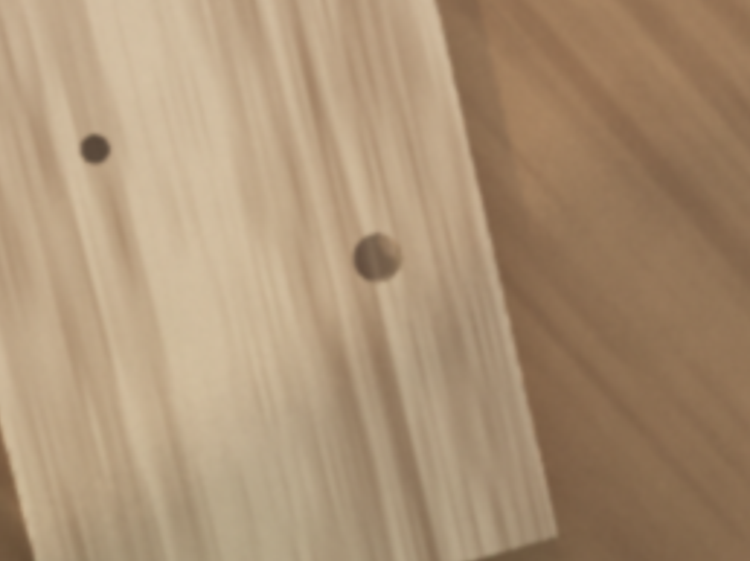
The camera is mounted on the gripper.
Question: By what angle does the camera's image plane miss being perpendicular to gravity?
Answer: approximately 11°

